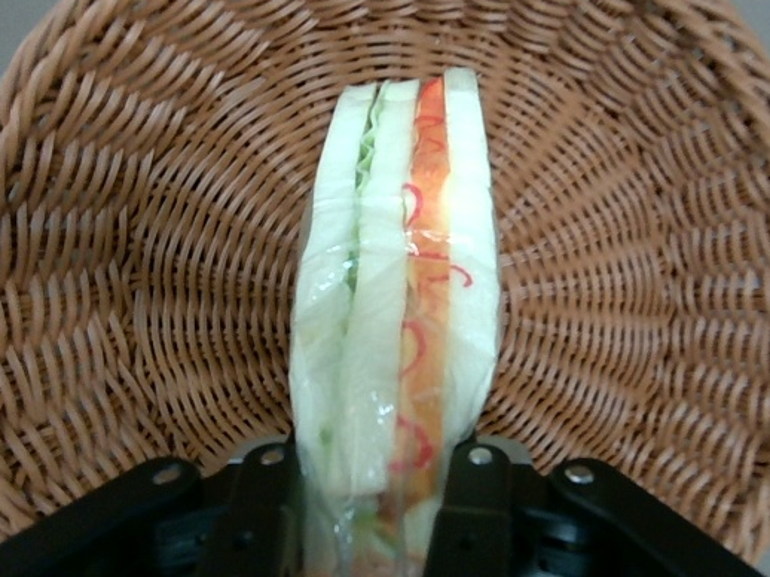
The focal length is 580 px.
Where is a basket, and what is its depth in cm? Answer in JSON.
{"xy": [136, 207], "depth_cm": 22.0}
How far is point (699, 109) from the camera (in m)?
0.202
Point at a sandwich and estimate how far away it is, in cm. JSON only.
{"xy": [399, 308], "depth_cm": 13.6}
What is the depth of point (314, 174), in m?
0.222
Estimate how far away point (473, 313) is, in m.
0.137
